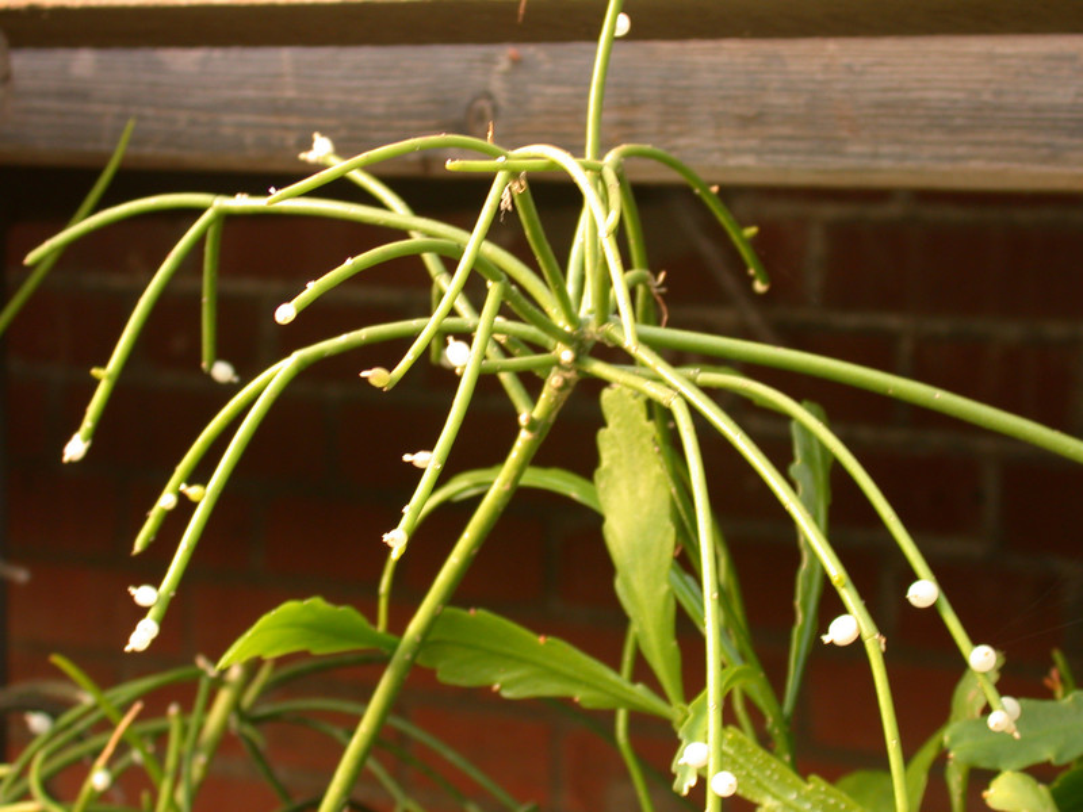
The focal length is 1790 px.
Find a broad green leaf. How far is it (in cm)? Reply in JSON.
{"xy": [641, 531], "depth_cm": 50.4}
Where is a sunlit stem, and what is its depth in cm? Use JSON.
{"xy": [454, 413], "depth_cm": 39.3}
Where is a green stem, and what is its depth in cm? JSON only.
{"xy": [456, 278], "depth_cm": 40.4}
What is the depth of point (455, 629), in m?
0.507
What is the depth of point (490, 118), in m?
0.613
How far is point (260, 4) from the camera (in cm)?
57.1
